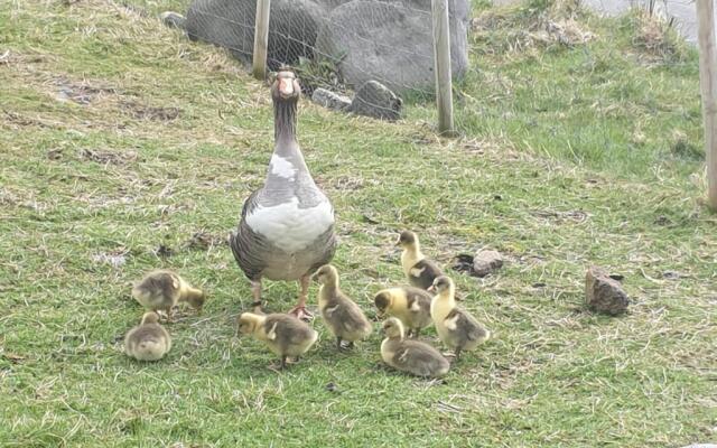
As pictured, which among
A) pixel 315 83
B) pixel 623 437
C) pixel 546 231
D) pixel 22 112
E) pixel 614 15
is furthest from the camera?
pixel 614 15

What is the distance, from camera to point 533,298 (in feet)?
22.3

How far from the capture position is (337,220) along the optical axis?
8.06 m

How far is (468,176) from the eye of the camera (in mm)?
9094

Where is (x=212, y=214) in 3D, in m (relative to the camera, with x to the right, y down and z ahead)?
(-1.11, -0.07, 8.01)

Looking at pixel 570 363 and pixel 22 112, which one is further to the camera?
pixel 22 112

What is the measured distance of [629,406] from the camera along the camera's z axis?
5367 millimetres

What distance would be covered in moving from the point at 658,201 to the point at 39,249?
480cm

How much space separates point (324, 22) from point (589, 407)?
7578 mm

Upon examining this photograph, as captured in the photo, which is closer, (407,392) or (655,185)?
(407,392)

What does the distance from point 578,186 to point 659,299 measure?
92.3 inches

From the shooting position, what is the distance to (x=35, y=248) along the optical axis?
7.11m

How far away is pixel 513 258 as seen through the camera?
7.51 meters

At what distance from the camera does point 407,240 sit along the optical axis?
266 inches

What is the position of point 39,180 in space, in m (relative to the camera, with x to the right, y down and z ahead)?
(-2.53, -0.34, 8.39)

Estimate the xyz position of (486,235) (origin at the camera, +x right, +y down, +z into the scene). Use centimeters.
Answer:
(96, 9, 793)

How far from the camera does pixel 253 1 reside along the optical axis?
12.3m

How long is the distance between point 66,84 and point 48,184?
9.16 ft

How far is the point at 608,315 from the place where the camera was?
654 centimetres

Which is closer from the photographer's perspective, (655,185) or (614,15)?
(655,185)

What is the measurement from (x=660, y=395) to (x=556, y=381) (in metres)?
0.54

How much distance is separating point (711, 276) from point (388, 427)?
3.23m

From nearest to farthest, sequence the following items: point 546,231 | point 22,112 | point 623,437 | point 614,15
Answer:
point 623,437, point 546,231, point 22,112, point 614,15
